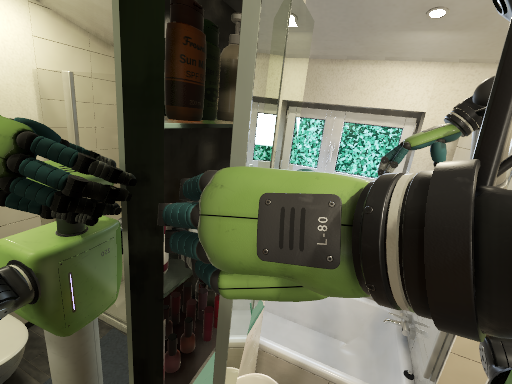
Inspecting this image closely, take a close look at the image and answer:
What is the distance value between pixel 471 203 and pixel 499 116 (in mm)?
41

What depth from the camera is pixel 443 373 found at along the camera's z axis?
1116 millimetres

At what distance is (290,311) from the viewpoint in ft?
7.12

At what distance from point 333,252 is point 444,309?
1.70 inches

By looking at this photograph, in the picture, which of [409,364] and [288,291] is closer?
[288,291]

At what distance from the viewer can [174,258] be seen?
1.392 feet

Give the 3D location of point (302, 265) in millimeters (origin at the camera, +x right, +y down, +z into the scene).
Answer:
(22, 34, 122)

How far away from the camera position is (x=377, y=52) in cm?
153.5

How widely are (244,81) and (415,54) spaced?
1701mm

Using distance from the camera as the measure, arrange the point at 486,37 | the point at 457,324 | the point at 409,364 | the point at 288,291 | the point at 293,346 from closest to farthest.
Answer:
the point at 457,324 → the point at 288,291 → the point at 486,37 → the point at 409,364 → the point at 293,346

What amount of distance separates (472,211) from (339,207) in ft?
0.16

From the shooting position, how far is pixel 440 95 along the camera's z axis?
153.7 cm

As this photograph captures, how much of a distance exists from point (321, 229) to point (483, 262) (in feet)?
0.18

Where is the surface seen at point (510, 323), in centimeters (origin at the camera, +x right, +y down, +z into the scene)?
(6.8, 3.5, 7.0)

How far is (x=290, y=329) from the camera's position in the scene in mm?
2104

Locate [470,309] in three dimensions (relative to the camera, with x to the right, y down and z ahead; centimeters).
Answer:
(6.3, 3.5, 7.7)

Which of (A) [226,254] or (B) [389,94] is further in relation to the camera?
(B) [389,94]

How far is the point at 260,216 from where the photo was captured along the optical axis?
130 millimetres

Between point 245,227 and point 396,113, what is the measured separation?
1.96m

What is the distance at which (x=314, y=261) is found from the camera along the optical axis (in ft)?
0.39

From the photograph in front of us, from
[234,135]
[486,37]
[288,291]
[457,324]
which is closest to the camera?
[457,324]

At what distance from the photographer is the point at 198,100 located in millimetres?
373
